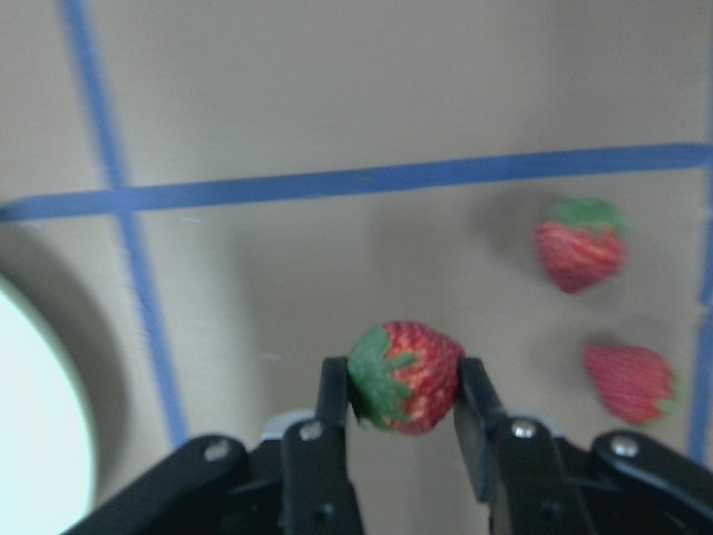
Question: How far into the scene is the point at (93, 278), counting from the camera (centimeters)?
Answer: 20.8

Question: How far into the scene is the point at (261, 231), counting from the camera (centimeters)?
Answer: 20.4

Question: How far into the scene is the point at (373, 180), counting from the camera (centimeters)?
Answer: 19.8

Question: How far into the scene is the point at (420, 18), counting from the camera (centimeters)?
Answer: 18.2

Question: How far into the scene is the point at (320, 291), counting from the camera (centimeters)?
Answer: 21.0

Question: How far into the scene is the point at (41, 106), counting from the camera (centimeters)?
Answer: 19.0

